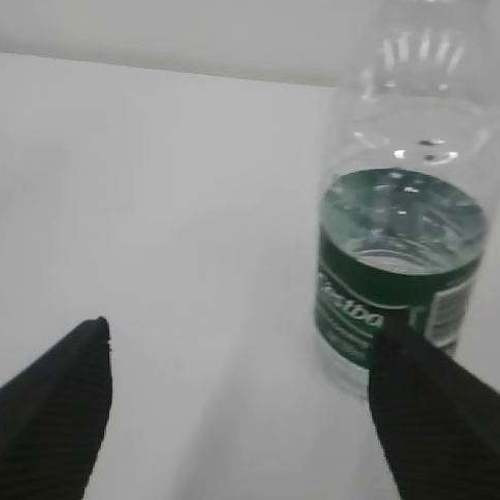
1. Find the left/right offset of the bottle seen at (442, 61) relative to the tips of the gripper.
Right 18.1 centimeters.
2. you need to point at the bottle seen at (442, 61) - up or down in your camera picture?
Up.
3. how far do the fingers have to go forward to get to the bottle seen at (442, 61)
About 35.1 centimeters.
